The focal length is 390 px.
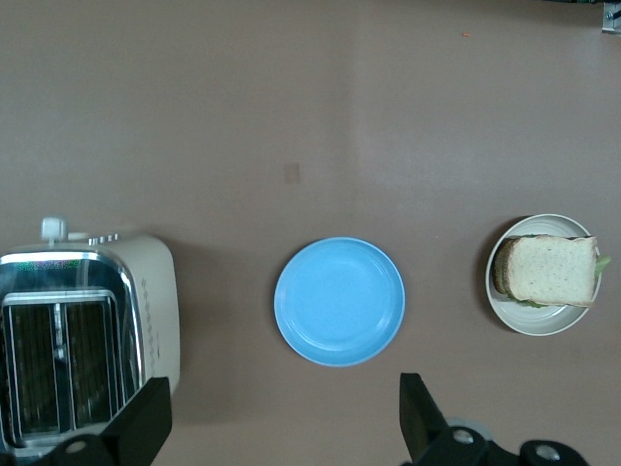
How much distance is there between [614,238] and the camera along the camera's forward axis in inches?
25.40

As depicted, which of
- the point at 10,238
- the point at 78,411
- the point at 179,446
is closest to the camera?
the point at 78,411

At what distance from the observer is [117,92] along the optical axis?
1.798 ft

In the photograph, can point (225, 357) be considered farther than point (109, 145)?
Yes

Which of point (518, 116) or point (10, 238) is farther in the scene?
point (518, 116)

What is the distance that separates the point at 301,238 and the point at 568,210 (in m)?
0.445

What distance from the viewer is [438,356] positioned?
24.80 inches

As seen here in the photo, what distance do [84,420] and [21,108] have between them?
0.426m

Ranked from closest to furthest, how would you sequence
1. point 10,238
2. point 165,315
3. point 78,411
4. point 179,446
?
point 78,411 → point 165,315 → point 10,238 → point 179,446

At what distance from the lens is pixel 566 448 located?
0.094 metres

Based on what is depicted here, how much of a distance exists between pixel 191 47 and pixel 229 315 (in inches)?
15.56

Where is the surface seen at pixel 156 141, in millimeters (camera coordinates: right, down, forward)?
(-222, -132, 559)

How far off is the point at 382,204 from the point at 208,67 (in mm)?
326

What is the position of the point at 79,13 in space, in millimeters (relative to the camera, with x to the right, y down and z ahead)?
(-319, -303, 535)

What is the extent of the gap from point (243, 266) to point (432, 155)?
33.8 cm

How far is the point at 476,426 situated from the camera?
2.119 ft

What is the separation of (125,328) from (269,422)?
0.319 m

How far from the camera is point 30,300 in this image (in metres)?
0.383

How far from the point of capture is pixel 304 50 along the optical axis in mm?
570

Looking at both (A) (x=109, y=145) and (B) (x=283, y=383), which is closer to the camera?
(A) (x=109, y=145)

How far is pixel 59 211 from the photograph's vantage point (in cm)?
55.2

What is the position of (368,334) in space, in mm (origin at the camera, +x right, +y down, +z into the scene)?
(91, 159, 605)

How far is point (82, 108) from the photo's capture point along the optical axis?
545 millimetres
